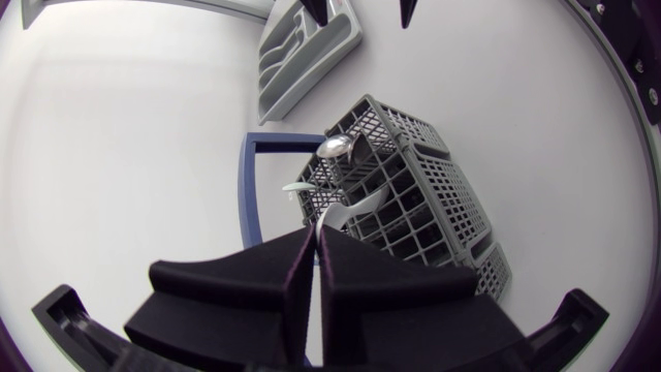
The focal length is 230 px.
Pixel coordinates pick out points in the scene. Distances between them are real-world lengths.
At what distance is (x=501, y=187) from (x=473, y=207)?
4.3 centimetres

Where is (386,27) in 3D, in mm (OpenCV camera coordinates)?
(108, -231, 323)

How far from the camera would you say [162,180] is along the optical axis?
620 mm

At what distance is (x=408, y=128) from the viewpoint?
20.7cm

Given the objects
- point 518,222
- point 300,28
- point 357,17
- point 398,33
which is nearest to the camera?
point 518,222

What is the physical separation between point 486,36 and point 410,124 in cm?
15.9

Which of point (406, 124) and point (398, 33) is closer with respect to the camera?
point (406, 124)

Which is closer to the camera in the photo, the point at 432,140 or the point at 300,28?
the point at 432,140

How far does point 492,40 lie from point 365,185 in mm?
231

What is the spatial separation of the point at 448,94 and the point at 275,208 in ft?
1.620

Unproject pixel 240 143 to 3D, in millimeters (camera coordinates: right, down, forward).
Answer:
(-300, -94, 832)

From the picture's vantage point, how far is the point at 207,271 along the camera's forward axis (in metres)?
0.042

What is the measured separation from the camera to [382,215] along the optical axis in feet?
0.592

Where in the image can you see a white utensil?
[336, 215]

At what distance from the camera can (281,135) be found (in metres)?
0.204

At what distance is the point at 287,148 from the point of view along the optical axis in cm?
21.2

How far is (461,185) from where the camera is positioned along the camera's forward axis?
0.202 m

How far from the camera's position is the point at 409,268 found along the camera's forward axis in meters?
0.051
